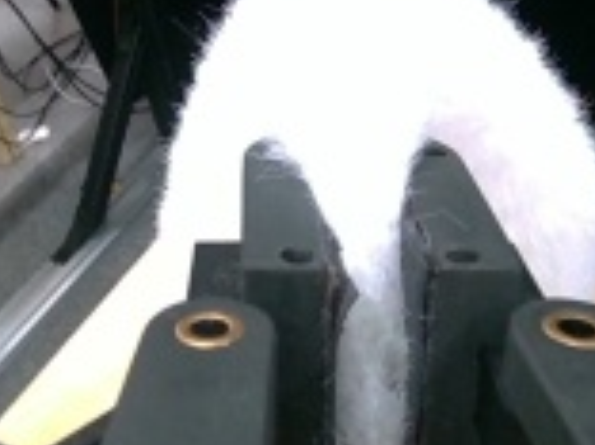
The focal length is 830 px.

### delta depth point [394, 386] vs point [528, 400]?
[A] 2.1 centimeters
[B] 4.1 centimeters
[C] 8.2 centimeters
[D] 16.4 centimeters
A

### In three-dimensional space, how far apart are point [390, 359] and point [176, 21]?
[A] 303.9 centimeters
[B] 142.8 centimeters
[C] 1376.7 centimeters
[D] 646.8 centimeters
B

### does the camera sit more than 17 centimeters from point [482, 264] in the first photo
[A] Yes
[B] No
B

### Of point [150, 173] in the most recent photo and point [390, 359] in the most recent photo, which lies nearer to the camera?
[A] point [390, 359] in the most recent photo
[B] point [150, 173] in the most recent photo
A

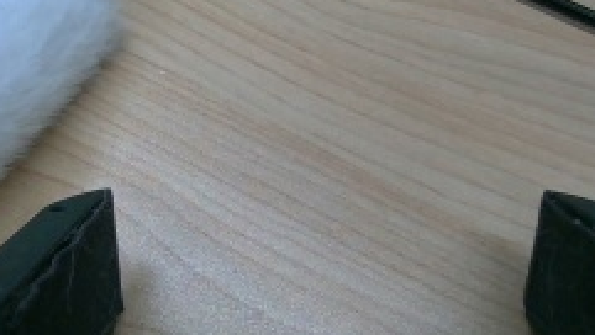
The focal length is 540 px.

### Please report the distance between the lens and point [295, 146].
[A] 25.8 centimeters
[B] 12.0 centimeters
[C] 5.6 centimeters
B

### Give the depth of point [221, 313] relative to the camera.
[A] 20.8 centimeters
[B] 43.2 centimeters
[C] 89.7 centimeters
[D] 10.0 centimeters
D

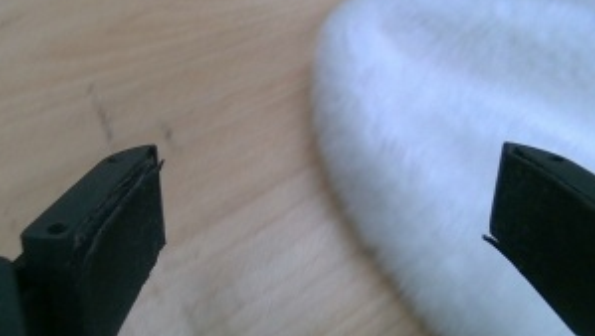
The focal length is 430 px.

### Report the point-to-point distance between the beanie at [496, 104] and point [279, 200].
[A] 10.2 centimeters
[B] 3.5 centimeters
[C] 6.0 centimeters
A

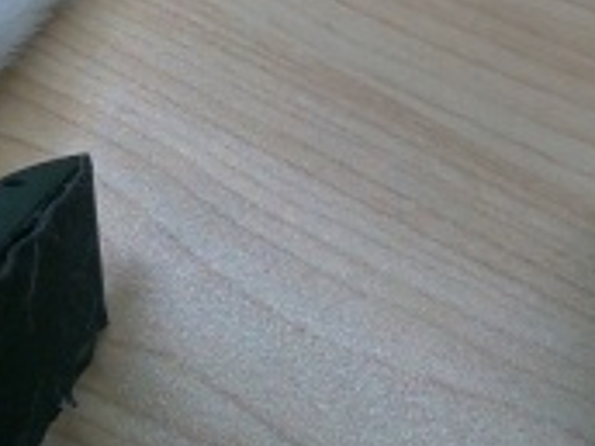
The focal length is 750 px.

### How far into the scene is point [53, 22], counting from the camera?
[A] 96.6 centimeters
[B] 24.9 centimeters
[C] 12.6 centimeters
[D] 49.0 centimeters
C

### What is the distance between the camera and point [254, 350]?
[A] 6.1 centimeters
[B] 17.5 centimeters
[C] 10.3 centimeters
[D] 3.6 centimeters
C

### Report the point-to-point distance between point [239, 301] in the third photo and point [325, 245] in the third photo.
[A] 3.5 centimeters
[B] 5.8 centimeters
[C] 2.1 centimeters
A

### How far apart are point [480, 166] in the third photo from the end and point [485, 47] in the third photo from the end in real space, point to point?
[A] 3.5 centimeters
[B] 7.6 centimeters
A

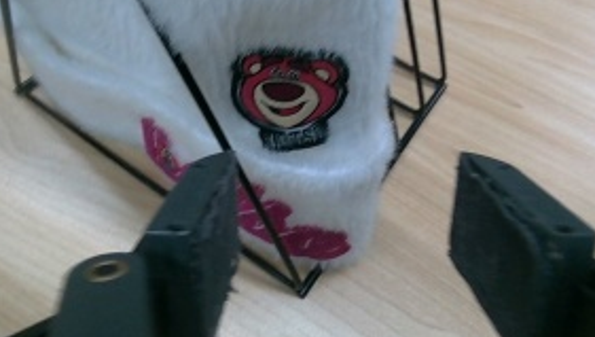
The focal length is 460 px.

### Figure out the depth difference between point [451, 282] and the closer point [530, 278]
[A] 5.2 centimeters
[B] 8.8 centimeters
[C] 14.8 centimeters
C

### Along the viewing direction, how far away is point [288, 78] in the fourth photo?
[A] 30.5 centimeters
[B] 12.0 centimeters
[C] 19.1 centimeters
B

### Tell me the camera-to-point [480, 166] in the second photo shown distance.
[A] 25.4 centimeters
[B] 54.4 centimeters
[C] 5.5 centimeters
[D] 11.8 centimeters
D

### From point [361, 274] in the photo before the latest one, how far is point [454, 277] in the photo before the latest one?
1.3 centimeters.

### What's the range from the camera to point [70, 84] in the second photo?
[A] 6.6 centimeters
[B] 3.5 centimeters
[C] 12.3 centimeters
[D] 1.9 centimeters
C

